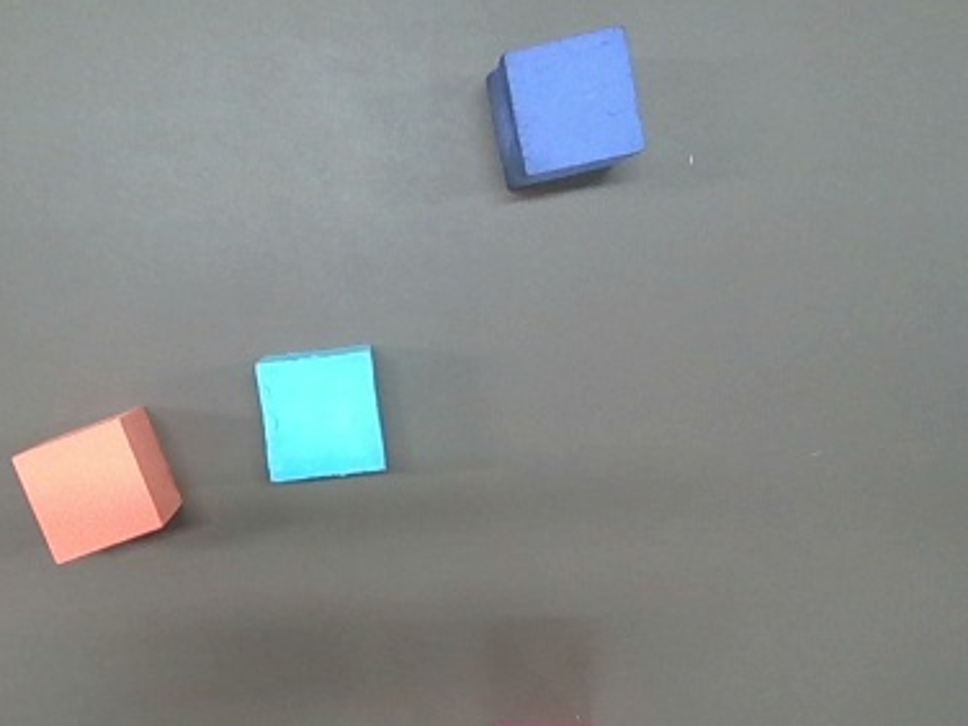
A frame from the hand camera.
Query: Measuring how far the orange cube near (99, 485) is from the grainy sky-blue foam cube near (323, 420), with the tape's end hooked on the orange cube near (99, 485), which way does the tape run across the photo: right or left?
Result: Right
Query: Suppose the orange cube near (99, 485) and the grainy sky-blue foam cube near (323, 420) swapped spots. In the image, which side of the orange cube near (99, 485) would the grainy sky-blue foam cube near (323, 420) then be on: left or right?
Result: Left
